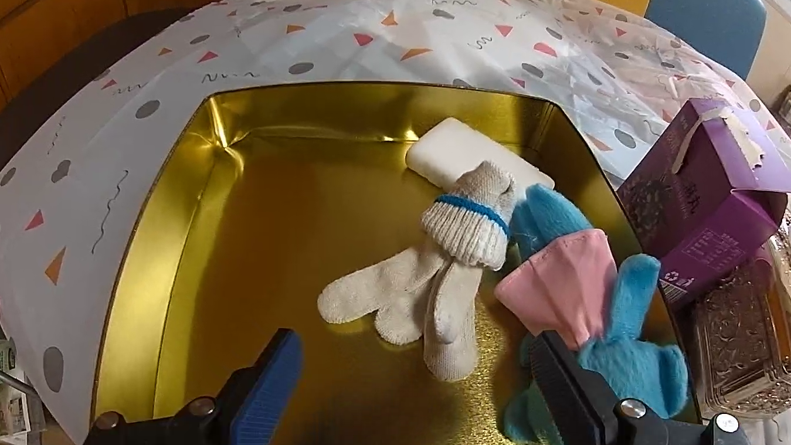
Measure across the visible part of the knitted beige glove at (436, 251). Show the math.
Physical size ≈ 10.6 cm
Endpoints: (391, 342), (482, 163)
Size in the image = √((482 - 391)² + (342 - 163)²) = 201 px
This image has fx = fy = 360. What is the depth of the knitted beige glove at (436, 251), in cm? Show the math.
Distance from the camera = focal length × physical size / size in the image = 360 × 10.6 / 201 = 19.0 cm
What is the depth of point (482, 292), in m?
0.21
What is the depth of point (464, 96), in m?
0.26
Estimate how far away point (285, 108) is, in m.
0.25
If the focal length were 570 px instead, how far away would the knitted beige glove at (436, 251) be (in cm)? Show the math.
Distance from the camera = focal length × physical size / size in the image = 570 × 10.6 / 201 = 30.1 cm
